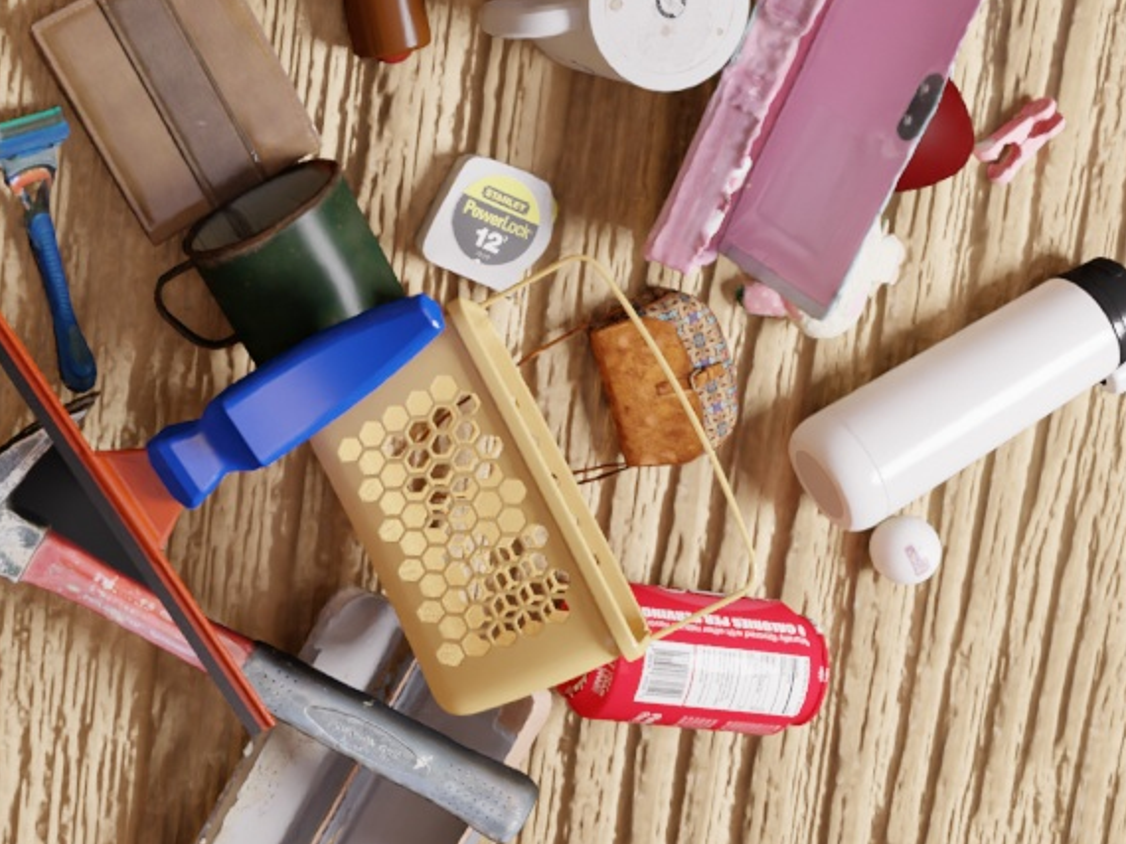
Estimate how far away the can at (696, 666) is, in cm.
99.6
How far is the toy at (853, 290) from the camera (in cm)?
100.0
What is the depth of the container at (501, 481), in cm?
88.4
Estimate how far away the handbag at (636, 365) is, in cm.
96.8
